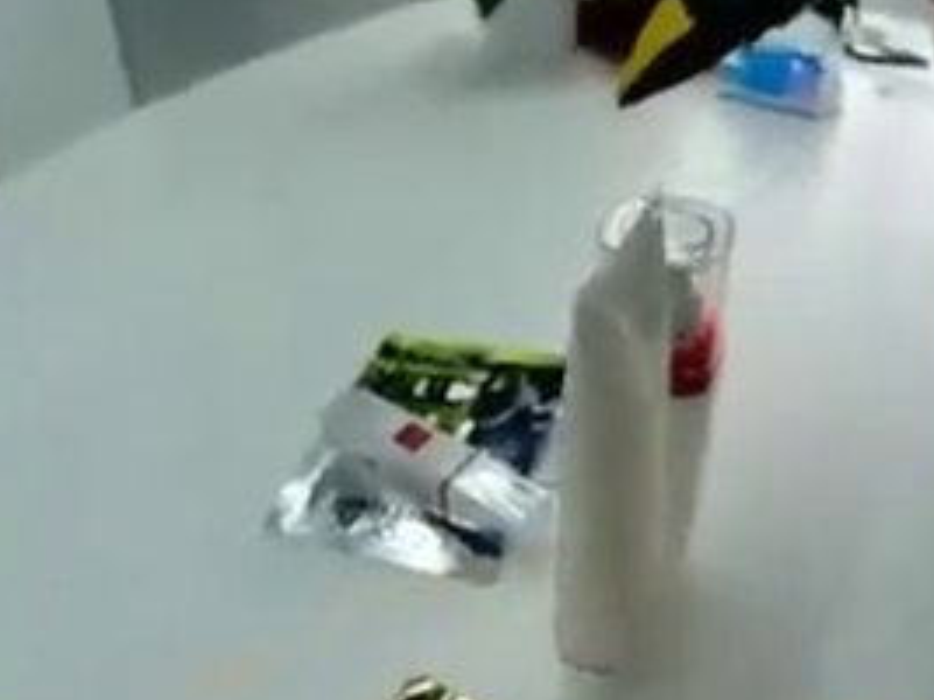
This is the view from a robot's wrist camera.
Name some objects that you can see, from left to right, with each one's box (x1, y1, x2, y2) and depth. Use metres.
white tube: [553, 206, 668, 672]; 0.181 m
clear plastic cup: [602, 192, 735, 399]; 0.203 m
blue tissue pack: [717, 38, 836, 119]; 0.721 m

